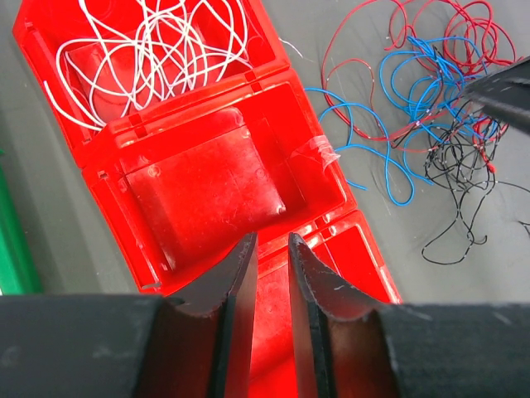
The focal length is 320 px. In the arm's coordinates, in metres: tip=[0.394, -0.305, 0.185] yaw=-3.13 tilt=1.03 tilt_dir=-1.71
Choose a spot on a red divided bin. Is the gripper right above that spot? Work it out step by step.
Red divided bin: at (225, 161)
Going straight down, the gripper lands at: (231, 243)
Offset right in the image ≈ -0.008 m
Offset up in the image ≈ 0.077 m
Image right, in the arm's axes = (cos(yaw), sin(yaw)) = (cos(-3.13), sin(-3.13)) = (-1.000, -0.012)
Image up, in the arm's axes = (-sin(yaw), cos(yaw)) = (0.012, -1.000)
Move = offset right · image right + offset up · image up = -0.008 · (-1.000, -0.012) + 0.077 · (0.012, -1.000) = (0.009, -0.077) m
Goal = tip + move = (0.394, -0.305) + (0.009, -0.077) = (0.403, -0.382) m
Length of the move = √(0.009² + (-0.077)²) = 0.078 m
Lined up (within 0.02 m)? 0.078 ≥ 0.02, so no
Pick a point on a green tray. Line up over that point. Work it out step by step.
Green tray: at (19, 278)
Going straight down, the gripper lands at: (231, 243)
Offset right in the image ≈ -0.149 m
Offset up in the image ≈ -0.024 m
Image right, in the arm's axes = (cos(yaw), sin(yaw)) = (cos(-3.13), sin(-3.13)) = (-1.000, -0.012)
Image up, in the arm's axes = (-sin(yaw), cos(yaw)) = (0.012, -1.000)
Move = offset right · image right + offset up · image up = -0.149 · (-1.000, -0.012) + (-0.024) · (0.012, -1.000) = (0.149, 0.026) m
Goal = tip + move = (0.394, -0.305) + (0.149, 0.026) = (0.543, -0.279) m
Length of the move = √(0.149² + 0.026²) = 0.151 m
Lined up before moving (within 0.02 m)? 0.151 ≥ 0.02, so no
